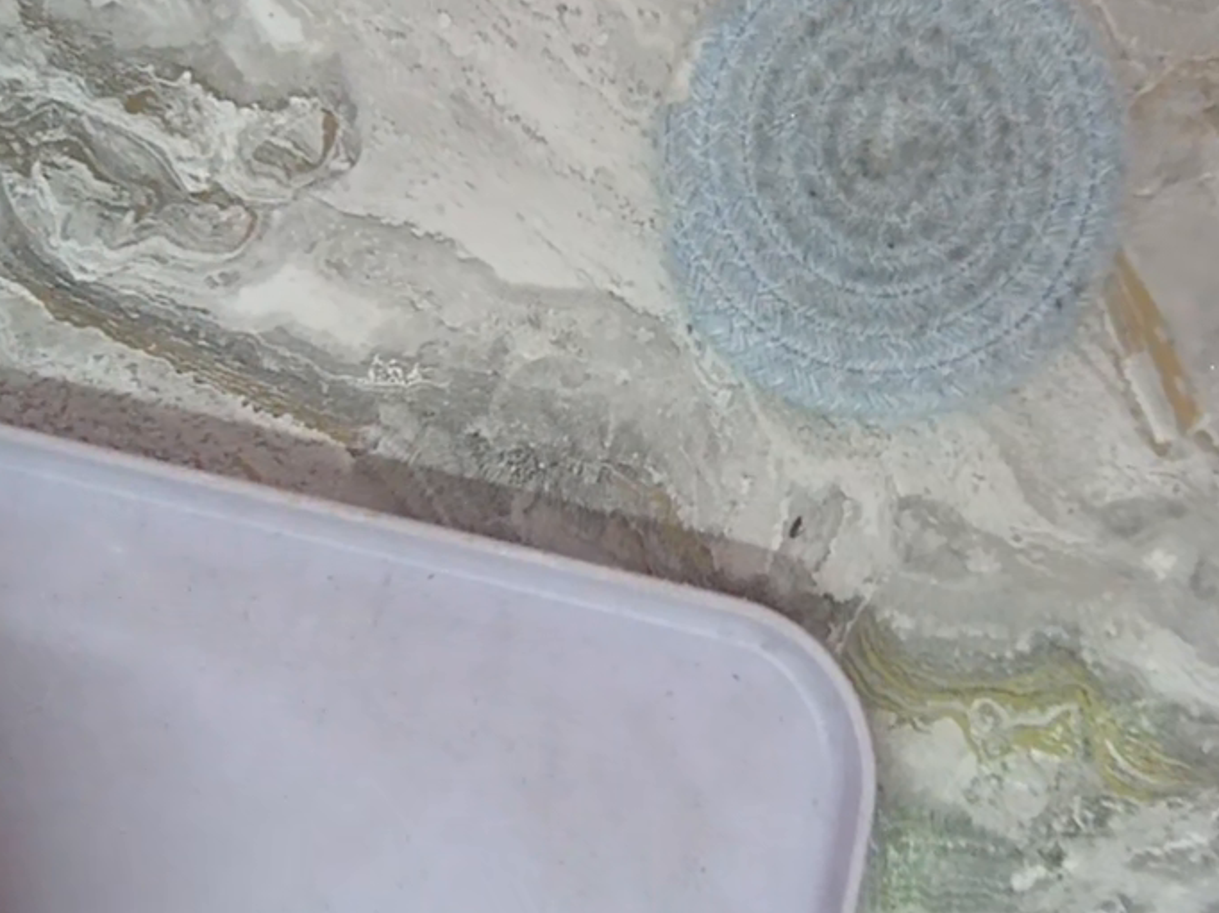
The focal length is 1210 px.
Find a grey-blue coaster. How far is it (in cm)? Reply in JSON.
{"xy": [889, 149], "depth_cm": 27.0}
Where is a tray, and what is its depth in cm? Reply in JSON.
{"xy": [197, 744], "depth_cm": 26.2}
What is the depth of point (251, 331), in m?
0.274
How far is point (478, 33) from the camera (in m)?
0.281
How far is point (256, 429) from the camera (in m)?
0.272
